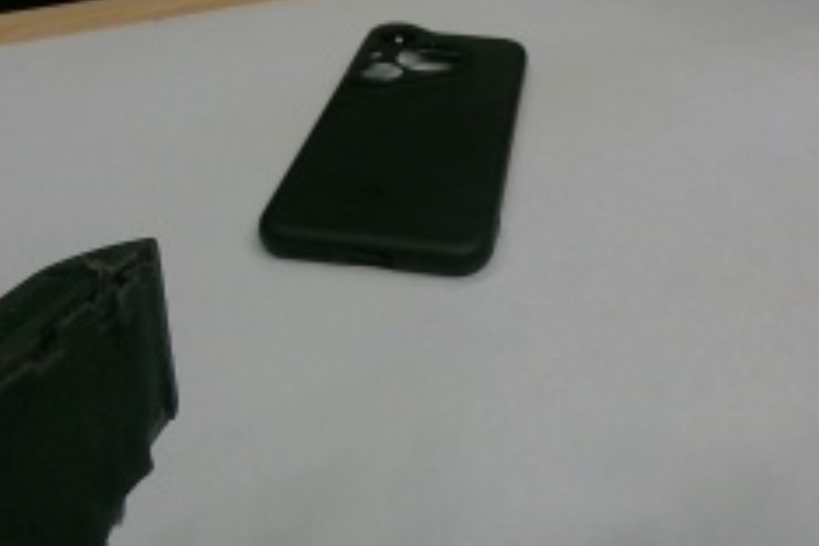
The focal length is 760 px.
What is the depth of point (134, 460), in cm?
7.8
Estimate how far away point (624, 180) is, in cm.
29.0
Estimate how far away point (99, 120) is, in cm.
31.4
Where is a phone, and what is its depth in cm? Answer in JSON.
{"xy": [386, 201], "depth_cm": 25.8}
